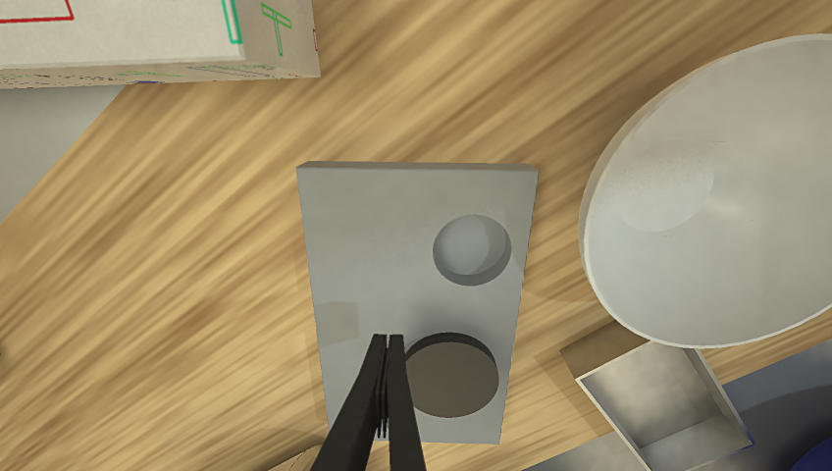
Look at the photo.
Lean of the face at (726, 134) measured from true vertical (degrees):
51
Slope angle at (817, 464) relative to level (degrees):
47
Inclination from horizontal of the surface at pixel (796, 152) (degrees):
47
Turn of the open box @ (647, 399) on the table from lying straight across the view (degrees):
52
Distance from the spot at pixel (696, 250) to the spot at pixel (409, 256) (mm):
116
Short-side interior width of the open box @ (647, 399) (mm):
47
